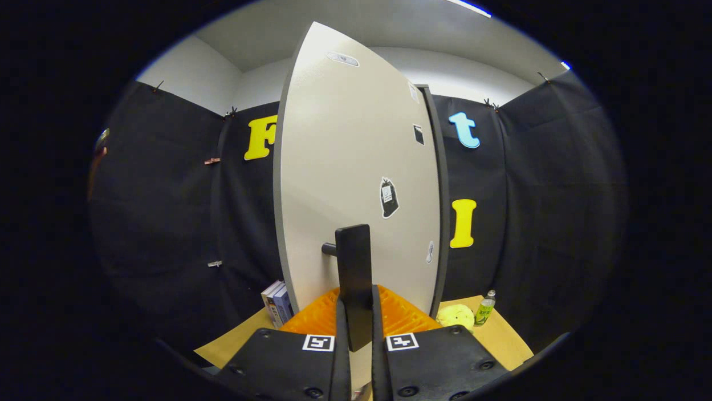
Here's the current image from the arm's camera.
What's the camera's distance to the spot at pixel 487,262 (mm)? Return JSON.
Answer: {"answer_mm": 803}
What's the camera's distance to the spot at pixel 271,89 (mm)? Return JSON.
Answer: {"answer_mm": 1008}
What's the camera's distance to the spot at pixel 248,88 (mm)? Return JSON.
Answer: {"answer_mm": 1036}
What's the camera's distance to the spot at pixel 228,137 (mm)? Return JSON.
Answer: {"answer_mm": 927}
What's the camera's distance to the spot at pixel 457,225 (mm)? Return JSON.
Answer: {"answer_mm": 849}
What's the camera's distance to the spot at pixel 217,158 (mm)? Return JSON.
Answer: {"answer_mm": 902}
